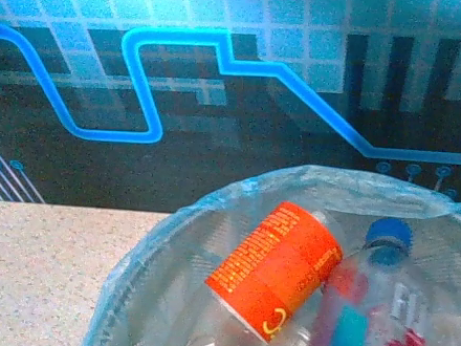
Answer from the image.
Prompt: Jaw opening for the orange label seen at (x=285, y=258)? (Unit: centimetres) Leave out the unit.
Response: 5.3

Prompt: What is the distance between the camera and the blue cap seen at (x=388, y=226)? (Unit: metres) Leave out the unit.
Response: 0.272

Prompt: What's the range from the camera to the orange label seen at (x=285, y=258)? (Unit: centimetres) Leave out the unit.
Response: 24.9

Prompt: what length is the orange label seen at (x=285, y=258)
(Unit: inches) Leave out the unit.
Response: 3.0

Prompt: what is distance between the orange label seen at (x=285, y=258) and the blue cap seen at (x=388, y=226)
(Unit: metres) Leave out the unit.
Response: 0.074

